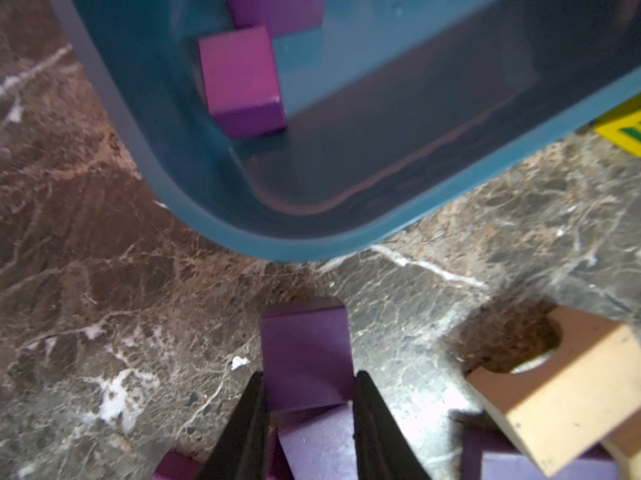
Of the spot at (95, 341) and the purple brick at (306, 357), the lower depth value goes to the purple brick at (306, 357).
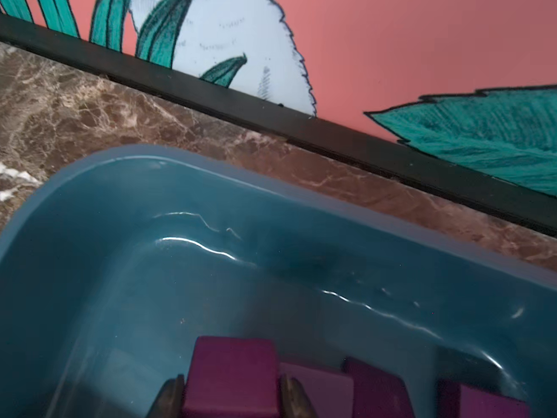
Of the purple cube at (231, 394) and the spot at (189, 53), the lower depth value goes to the purple cube at (231, 394).
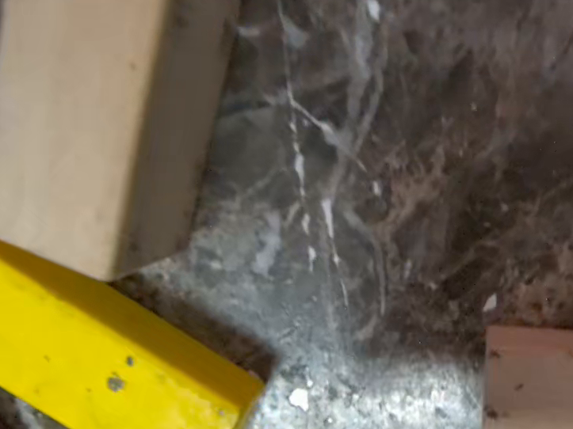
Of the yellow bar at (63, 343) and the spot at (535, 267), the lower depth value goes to the spot at (535, 267).
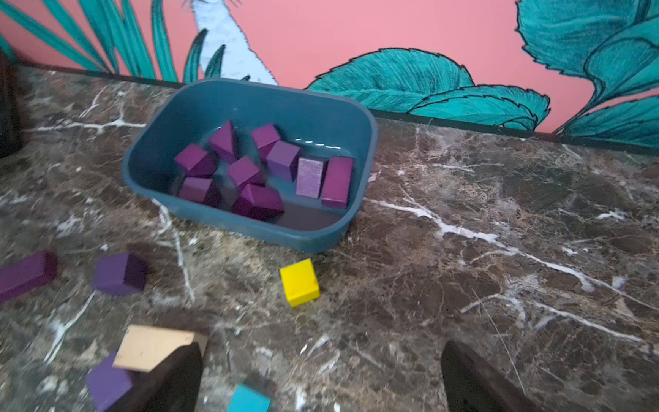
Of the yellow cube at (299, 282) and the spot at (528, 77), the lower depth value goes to the yellow cube at (299, 282).
